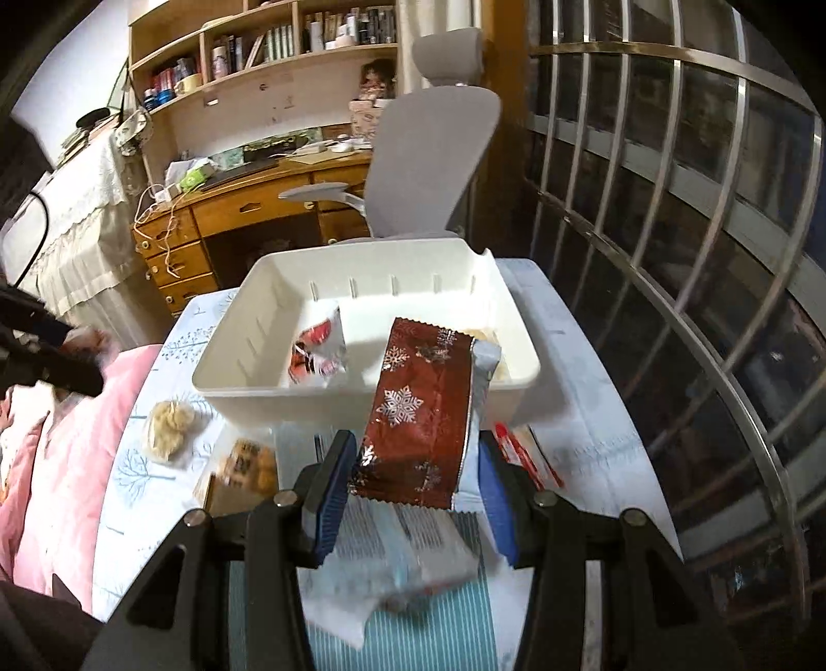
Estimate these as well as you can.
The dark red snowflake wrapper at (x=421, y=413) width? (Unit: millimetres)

Roughly 35 mm

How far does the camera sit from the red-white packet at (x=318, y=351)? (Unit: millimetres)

Roughly 297 mm

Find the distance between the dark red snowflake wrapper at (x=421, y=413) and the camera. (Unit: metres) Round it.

Roughly 0.11 m

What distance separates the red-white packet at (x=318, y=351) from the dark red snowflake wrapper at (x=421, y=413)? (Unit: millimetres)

Roughly 209 mm

